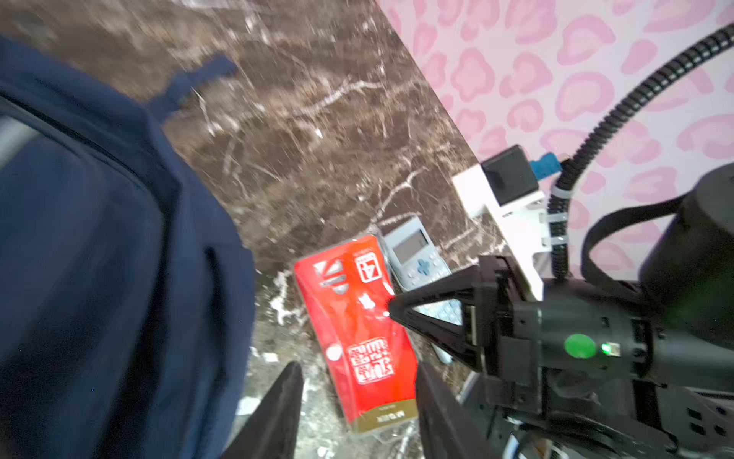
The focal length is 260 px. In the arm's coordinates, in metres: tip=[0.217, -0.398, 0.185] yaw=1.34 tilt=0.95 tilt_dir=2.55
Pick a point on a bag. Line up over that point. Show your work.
Bag: at (128, 271)
Where the gripper would land: (270, 359)
Error right in the image ≈ -0.096 m
Error up in the image ≈ 0.045 m
Image right, in the arm's axes = (cos(yaw), sin(yaw)) = (cos(1.34), sin(1.34)) = (0.229, 0.973)
Image up, in the arm's axes = (-sin(yaw), cos(yaw)) = (-0.973, 0.229)
Move = error right * image right + error up * image up = -0.096 * (0.229, 0.973) + 0.045 * (-0.973, 0.229) = (-0.066, -0.083) m
New position = tip + move = (0.217, -0.398) + (-0.066, -0.083) = (0.151, -0.481) m
Length of the move = sqrt((-0.066)^2 + (-0.083)^2) = 0.106 m
Lined up already (within 0.02 m)? 0.106 >= 0.02, so no
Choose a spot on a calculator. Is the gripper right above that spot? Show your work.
Calculator: at (419, 266)
Where the gripper would land: (270, 359)
Error right in the image ≈ 0.170 m
Error up in the image ≈ 0.098 m
Image right, in the arm's axes = (cos(yaw), sin(yaw)) = (cos(1.34), sin(1.34)) = (0.229, 0.973)
Image up, in the arm's axes = (-sin(yaw), cos(yaw)) = (-0.973, 0.229)
Move = error right * image right + error up * image up = 0.170 * (0.229, 0.973) + 0.098 * (-0.973, 0.229) = (-0.056, 0.188) m
New position = tip + move = (0.217, -0.398) + (-0.056, 0.188) = (0.161, -0.210) m
Length of the move = sqrt((-0.056)^2 + 0.188^2) = 0.196 m
Lined up (within 0.02 m)? 0.196 >= 0.02, so no
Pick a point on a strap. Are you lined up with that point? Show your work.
Strap: at (187, 80)
Where the gripper would land: (270, 359)
Error right in the image ≈ -0.124 m
Error up in the image ≈ 0.269 m
Image right, in the arm's axes = (cos(yaw), sin(yaw)) = (cos(1.34), sin(1.34)) = (0.229, 0.973)
Image up, in the arm's axes = (-sin(yaw), cos(yaw)) = (-0.973, 0.229)
Move = error right * image right + error up * image up = -0.124 * (0.229, 0.973) + 0.269 * (-0.973, 0.229) = (-0.290, -0.059) m
New position = tip + move = (0.217, -0.398) + (-0.290, -0.059) = (-0.073, -0.457) m
Length of the move = sqrt((-0.290)^2 + (-0.059)^2) = 0.296 m
Lined up (within 0.02 m)? 0.296 >= 0.02, so no
